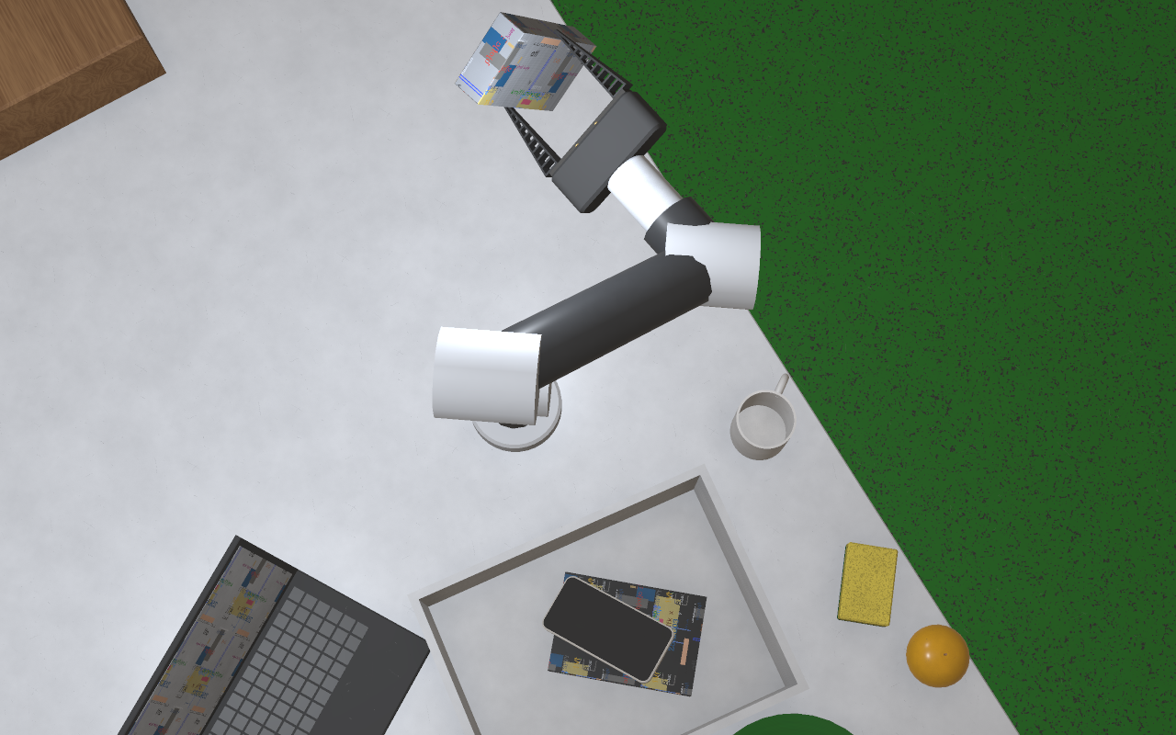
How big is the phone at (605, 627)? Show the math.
Physical span ≈ 15.8 cm
Endpoints: (554, 599), (661, 658)
Apparent span = √((661 - 554)² + (658 - 599)²) = 122 px
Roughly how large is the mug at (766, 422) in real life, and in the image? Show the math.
Physical span ≈ 9.4 cm
Endpoints: (732, 443), (792, 407)
Apparent span = √((792 - 732)² + (443 - 407)²) = 70 px
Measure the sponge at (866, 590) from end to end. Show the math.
Physical span ≈ 10.0 cm
Endpoints: (862, 623), (872, 546)
Apparent span = √((872 - 862)² + (623 - 546)²) = 78 px
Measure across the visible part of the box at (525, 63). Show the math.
Physical span ≈ 11.7 cm
Endpoints: (498, 106), (552, 22)
Apparent span = √((552 - 498)² + (106 - 22)²) = 100 px
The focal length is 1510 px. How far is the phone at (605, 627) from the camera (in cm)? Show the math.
Depth = focal length · physical span / apparent span = 1510 · 15.8 / 122 = 195.6 cm
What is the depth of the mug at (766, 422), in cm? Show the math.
Depth = focal length · physical span / apparent span = 1510 · 9.4 / 70 = 202.8 cm
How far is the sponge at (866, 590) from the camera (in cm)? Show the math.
Depth = focal length · physical span / apparent span = 1510 · 10.0 / 78 = 193.6 cm
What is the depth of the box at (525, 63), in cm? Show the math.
Depth = focal length · physical span / apparent span = 1510 · 11.7 / 100 = 176.7 cm
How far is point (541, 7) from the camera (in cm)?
215.0
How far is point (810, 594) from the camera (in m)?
1.958
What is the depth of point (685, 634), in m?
1.914
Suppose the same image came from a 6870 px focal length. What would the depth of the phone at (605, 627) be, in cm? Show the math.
Depth = focal length · physical span / apparent span = 6870 · 15.8 / 122 = 889.7 cm
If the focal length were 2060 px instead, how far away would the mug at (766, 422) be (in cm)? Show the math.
Depth = focal length · physical span / apparent span = 2060 · 9.4 / 70 = 276.6 cm
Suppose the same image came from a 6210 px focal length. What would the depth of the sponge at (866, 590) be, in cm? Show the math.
Depth = focal length · physical span / apparent span = 6210 · 10.0 / 78 = 796.2 cm
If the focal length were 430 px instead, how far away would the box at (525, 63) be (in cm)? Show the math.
Depth = focal length · physical span / apparent span = 430 · 11.7 / 100 = 50.3 cm
